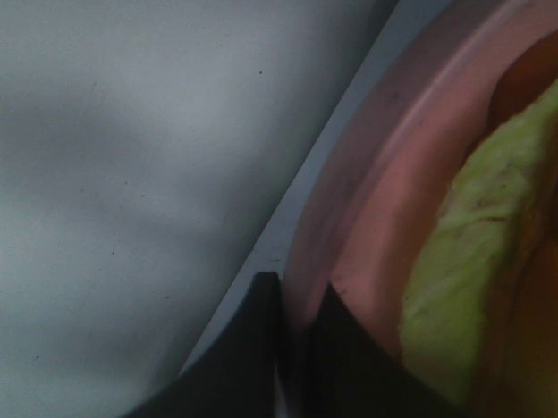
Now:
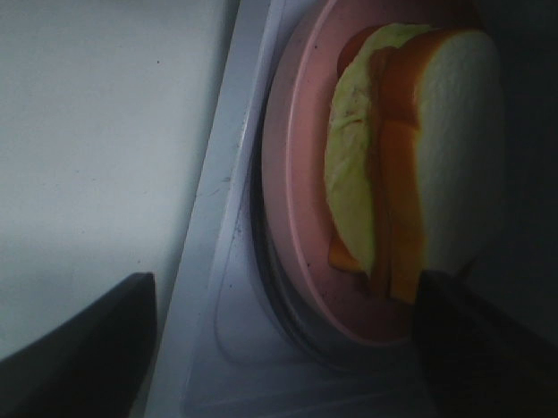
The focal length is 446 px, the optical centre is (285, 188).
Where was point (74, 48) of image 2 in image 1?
[165, 42]
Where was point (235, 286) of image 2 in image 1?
hidden
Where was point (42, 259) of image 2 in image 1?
[64, 270]
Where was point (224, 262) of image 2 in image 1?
hidden
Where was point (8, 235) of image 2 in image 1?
[33, 237]
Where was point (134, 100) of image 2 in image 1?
[219, 117]
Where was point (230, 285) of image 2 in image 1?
hidden
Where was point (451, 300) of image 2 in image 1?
on the gripper
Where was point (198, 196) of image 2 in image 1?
[256, 252]
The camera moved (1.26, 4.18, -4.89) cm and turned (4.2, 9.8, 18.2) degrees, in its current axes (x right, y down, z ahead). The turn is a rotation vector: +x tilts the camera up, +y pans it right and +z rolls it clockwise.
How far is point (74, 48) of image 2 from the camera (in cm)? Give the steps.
Match in image 1: (165, 42)
Lens distortion: small
Corrected for the turn = (165, 42) rotated by (-4.2, -9.8, -18.2) degrees = (45, 127)
Disparity in y = 127 - 48 = 79 px
Pixels from centre = 127 - 188 = -61 px
Depth = (focal length * move down - pixels from centre * move ahead) / disparity = (446 * 4.18 - (-61) * (-4.89)) / 79 = (1864.28 - 298.29) / 79 = 1565.99 / 79 = 19.8 cm
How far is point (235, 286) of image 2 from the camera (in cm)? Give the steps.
Match in image 1: hidden, so can't triangulate
Depth ~ 21.4 cm
